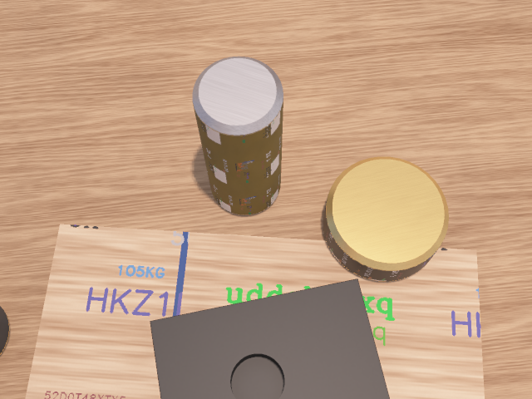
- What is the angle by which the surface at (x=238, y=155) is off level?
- about 90°
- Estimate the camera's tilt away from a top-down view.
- about 22°
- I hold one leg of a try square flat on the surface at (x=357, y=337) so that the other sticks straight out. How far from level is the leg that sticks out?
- about 90°
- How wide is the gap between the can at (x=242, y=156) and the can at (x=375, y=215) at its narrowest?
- about 37 mm
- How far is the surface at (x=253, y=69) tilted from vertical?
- about 90°
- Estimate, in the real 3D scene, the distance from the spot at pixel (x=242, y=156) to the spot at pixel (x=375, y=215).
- about 111 mm
